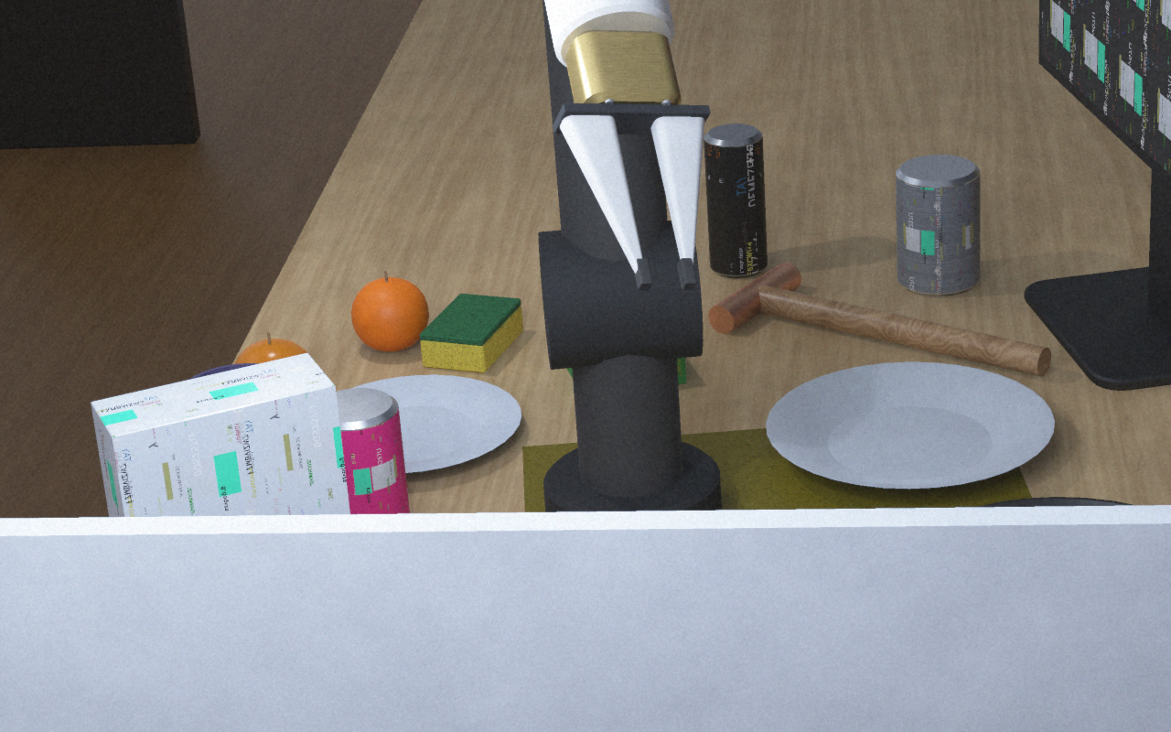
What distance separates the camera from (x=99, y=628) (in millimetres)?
1418

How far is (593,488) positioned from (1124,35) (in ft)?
2.067

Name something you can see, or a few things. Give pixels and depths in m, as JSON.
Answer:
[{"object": "plate", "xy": [910, 425], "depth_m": 2.064}, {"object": "can", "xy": [735, 200], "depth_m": 2.334}]

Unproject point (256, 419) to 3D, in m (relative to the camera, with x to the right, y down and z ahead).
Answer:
(-0.213, 0.035, 1.676)

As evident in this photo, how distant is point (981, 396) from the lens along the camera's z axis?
208.4 cm

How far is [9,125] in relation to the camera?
5.121 metres

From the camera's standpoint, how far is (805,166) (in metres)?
2.623

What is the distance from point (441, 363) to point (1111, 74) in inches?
24.65

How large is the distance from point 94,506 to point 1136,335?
6.350 feet

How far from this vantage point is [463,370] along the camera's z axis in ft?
7.289

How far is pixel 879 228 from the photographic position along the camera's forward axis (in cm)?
245.8

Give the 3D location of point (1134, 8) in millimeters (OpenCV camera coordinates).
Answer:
(455, -296, 2141)

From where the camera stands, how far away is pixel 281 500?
170.5cm

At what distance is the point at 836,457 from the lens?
2022mm

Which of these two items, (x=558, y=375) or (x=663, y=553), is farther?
(x=558, y=375)

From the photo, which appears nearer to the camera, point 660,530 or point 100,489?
point 660,530

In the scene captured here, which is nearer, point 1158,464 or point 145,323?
point 1158,464

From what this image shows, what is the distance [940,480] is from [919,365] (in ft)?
0.609
